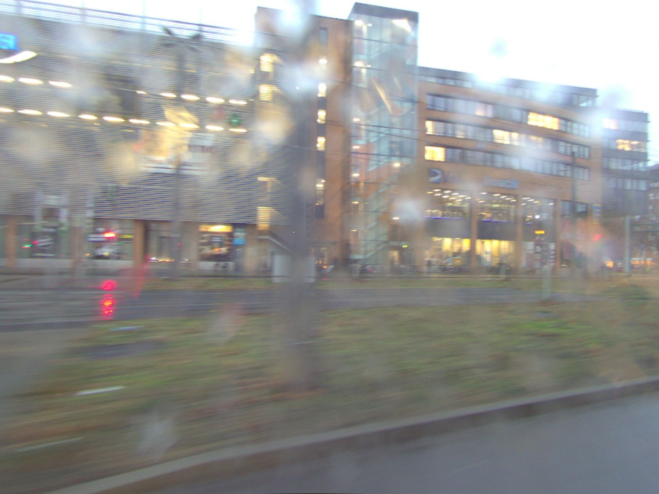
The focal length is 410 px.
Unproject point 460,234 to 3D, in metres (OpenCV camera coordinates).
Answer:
(17.15, -1.54, 53.82)

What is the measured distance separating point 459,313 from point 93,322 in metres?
7.81

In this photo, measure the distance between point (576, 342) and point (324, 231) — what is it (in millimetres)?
42273

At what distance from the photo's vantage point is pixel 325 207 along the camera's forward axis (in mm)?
48733

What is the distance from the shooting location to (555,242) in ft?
196

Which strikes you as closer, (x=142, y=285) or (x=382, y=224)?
(x=142, y=285)

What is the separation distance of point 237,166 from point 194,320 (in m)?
34.1

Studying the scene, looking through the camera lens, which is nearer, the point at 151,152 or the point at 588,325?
the point at 588,325

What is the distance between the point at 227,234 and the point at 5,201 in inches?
770

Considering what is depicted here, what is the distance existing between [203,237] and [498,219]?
1063 inches

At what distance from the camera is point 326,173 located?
48772mm

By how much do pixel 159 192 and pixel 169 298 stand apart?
2974cm

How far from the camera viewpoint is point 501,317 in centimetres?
969

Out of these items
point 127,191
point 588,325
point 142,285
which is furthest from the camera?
point 127,191

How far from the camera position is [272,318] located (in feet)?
29.1

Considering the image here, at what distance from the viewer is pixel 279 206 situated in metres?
41.4

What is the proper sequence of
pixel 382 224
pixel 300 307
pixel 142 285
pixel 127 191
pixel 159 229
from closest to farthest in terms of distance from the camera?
pixel 300 307
pixel 142 285
pixel 127 191
pixel 159 229
pixel 382 224

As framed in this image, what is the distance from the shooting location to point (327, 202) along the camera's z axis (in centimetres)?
4878

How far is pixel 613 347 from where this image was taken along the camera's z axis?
20.7ft

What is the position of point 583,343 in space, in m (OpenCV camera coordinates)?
(4.16, 1.53, 6.79)

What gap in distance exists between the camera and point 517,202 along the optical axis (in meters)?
56.7

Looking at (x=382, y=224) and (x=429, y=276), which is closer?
(x=429, y=276)

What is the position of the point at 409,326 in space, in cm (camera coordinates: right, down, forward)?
(162, 157, 833)
